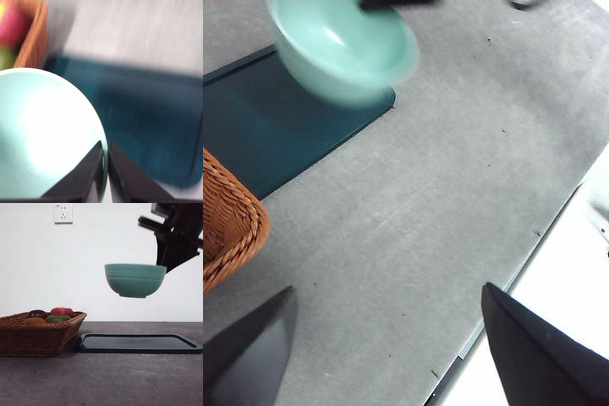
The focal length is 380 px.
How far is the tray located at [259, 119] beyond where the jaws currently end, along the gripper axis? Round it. Around 34 centimetres
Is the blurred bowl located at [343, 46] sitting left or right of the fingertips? Left
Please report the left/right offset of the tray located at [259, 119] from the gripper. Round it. 15 centimetres to the left
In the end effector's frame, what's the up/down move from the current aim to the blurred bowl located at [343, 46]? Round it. 8 centimetres up
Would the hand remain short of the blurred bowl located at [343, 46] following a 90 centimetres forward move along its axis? No
